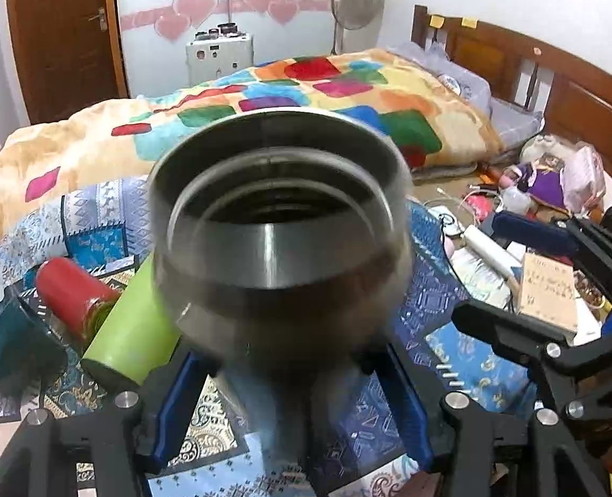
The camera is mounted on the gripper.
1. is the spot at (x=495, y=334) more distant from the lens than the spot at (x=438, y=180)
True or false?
false
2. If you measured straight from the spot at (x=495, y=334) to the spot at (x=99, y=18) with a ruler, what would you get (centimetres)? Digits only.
273.1
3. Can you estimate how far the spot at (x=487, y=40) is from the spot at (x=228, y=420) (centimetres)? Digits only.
153.1
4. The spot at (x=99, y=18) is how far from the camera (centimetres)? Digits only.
156.8
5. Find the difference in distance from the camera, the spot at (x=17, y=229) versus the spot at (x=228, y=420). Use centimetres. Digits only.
20.6
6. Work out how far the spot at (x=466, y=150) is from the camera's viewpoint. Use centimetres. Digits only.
83.5
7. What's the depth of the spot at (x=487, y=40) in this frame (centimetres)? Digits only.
101.8
